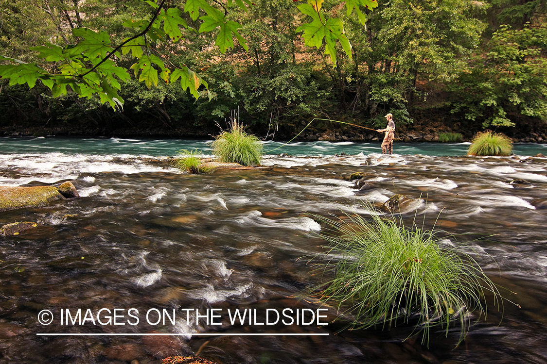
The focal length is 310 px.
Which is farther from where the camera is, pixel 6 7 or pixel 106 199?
pixel 6 7

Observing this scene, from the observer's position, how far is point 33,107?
2767 cm

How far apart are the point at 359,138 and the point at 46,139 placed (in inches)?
849

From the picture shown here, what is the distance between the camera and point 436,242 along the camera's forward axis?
3.51 meters

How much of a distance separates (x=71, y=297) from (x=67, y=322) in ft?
0.97

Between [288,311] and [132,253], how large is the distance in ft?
5.95

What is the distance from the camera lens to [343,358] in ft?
6.34

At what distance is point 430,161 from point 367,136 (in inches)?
433

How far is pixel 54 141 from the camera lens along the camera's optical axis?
19.0 metres

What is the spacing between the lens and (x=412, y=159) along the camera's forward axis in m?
12.2

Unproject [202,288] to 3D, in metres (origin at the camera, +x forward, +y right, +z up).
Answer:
(2.65, -0.61, -0.92)

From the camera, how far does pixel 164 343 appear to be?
6.52 ft

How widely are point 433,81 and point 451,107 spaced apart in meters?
2.64

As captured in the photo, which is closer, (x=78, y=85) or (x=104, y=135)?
(x=78, y=85)

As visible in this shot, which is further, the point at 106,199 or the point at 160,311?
the point at 106,199

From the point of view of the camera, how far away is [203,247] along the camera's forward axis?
3453mm

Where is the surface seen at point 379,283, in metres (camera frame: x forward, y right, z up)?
(2.29, 0.79, -0.76)

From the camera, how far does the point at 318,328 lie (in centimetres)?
220

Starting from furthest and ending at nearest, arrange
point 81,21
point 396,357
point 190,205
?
point 81,21, point 190,205, point 396,357

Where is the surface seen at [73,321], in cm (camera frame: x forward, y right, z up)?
(215, -140, -98)

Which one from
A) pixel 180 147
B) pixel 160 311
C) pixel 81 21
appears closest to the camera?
pixel 160 311

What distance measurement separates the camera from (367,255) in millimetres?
2434

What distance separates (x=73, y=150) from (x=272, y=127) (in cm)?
1293
